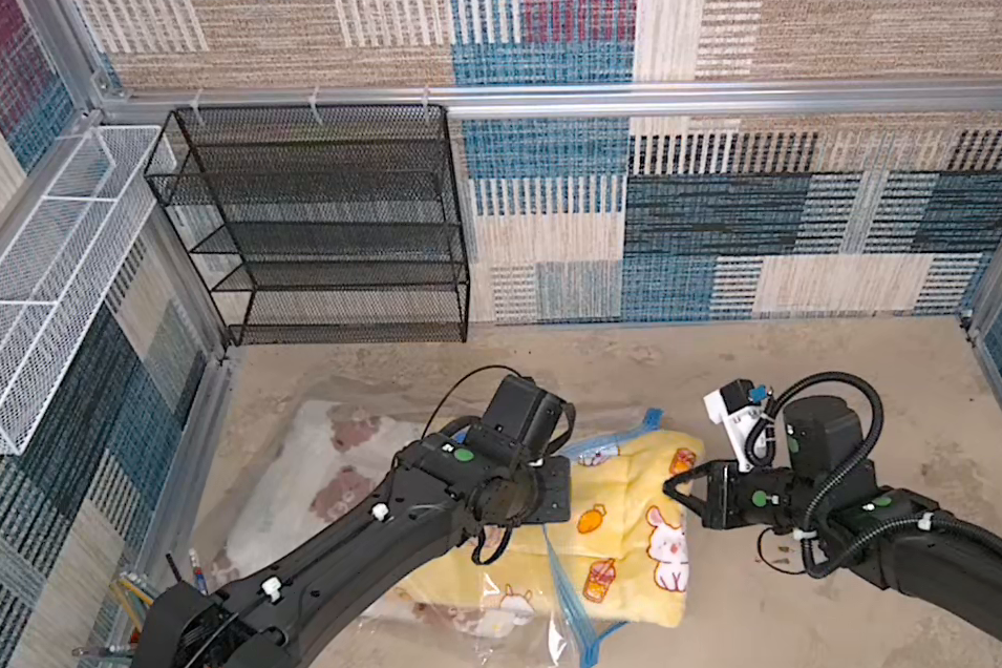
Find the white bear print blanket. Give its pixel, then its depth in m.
(332, 449), 1.044 m
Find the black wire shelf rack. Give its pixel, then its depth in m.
(339, 222), 1.119 m
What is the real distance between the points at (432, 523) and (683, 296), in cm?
75.9
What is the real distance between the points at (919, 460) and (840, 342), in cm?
22.2
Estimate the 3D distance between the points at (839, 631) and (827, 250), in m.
0.56
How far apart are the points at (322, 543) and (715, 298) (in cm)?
85.0
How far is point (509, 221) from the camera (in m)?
1.12
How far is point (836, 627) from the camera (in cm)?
92.9
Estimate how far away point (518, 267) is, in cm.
118.4
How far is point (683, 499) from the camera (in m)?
0.85
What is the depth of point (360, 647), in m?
0.92
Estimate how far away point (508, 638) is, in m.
0.91
